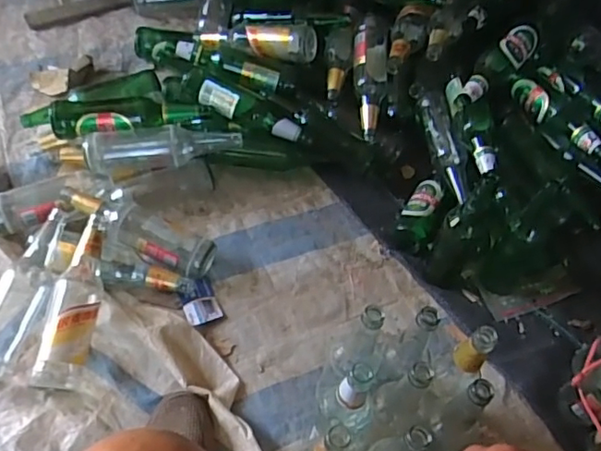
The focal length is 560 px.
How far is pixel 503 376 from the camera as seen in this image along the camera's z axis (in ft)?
3.011

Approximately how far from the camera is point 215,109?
110.3 cm

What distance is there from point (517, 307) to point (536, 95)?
0.425 metres

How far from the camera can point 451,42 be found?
1156 mm

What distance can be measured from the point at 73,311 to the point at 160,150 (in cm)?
35.2

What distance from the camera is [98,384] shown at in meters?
0.856

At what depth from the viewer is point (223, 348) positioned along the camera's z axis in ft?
2.980

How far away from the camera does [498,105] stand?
1.183 metres

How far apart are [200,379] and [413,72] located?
30.12 inches

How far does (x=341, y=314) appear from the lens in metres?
0.970

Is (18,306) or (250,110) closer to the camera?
(18,306)

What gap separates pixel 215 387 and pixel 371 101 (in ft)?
2.132

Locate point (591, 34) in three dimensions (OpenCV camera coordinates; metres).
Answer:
(0.583, -0.383, 1.098)

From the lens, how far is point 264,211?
109.9 centimetres

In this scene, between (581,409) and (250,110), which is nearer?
(581,409)

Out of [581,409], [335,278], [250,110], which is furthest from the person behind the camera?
[250,110]

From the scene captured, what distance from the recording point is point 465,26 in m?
1.114

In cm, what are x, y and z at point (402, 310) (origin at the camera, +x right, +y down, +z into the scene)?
(18.2, 15.0, 98.5)

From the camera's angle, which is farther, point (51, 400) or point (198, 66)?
point (198, 66)

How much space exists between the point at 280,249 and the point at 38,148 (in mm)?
505

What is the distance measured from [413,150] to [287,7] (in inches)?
17.53

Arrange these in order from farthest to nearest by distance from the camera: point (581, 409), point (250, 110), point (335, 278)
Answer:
point (250, 110), point (335, 278), point (581, 409)

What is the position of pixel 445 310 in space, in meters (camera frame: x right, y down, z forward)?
(0.261, 0.153, 0.993)
